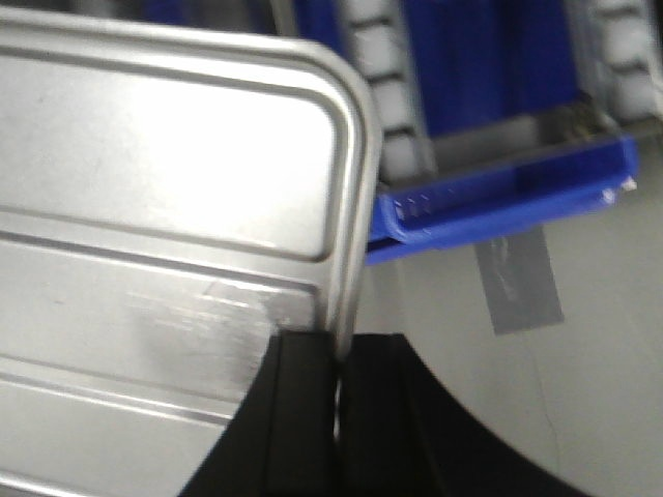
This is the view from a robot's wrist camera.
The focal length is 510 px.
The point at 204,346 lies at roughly 129 millimetres from the camera.
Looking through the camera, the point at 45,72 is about 116 millimetres away.
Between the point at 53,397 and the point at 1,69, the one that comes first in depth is the point at 1,69.
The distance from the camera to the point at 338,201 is 119 millimetres.
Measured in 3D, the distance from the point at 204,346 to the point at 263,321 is 18 millimetres.
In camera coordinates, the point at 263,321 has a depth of 123 millimetres.
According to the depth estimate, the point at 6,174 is 121 millimetres from the camera.
